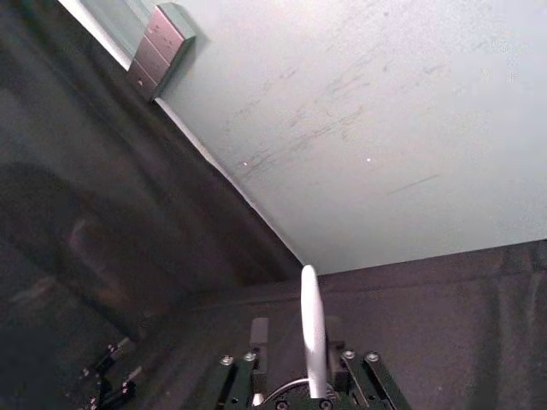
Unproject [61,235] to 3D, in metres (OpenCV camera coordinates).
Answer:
(-0.535, 0.076, 0.846)

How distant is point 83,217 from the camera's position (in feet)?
2.865

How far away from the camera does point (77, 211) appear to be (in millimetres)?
867

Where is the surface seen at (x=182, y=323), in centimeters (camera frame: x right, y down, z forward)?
(-21.6, 28.1, 79.9)

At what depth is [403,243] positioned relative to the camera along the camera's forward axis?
31.94 inches

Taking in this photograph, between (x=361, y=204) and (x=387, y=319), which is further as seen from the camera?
(x=361, y=204)

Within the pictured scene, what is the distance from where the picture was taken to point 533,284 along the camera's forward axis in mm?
281

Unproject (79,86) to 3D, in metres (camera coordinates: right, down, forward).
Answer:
(-0.513, -0.314, 0.881)

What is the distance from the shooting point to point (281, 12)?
2.028 feet

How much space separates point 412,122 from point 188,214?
0.645 m

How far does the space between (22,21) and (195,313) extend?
33.09 inches

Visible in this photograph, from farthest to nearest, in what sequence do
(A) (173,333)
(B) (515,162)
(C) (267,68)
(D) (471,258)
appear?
(A) (173,333), (C) (267,68), (B) (515,162), (D) (471,258)

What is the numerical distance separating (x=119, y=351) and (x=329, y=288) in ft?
1.074

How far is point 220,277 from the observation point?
1.014 metres

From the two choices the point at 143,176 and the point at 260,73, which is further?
the point at 143,176

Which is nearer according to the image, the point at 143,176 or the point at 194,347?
the point at 194,347

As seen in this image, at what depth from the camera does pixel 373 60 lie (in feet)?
1.935

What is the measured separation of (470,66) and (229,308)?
0.601 metres

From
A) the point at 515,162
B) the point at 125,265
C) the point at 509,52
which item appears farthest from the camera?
the point at 125,265

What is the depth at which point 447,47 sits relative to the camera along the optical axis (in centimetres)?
52.2

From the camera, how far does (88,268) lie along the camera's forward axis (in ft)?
2.857

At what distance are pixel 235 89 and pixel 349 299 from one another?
56.2 cm

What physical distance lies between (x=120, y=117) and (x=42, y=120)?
182 millimetres
